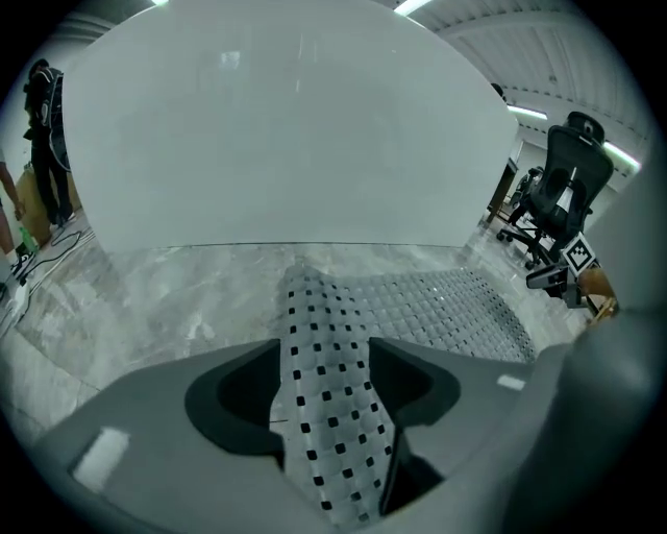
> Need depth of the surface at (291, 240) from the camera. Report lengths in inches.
15.7 in from the camera.
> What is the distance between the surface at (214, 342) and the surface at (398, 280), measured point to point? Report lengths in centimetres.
Approximately 37.4 cm.
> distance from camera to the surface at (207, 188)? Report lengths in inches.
Roughly 10.6 in from the viewpoint.
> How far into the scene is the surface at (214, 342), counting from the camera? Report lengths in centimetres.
18.9 cm from the camera.
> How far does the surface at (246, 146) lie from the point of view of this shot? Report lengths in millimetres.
Depth: 242 mm.
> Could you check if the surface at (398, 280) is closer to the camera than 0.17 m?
no
